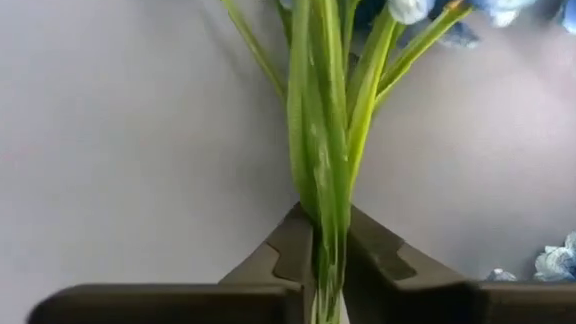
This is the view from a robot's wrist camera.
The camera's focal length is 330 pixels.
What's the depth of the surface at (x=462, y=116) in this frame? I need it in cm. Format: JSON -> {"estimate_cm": 12.2}
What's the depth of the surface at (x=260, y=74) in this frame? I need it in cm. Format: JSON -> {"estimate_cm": 12.5}
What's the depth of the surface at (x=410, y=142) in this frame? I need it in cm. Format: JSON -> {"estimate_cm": 12.3}
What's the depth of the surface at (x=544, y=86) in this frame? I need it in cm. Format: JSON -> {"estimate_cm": 12.0}
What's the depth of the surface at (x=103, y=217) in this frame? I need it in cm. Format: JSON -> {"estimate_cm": 12.7}
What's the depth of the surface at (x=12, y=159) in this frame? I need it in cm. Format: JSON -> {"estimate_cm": 12.9}
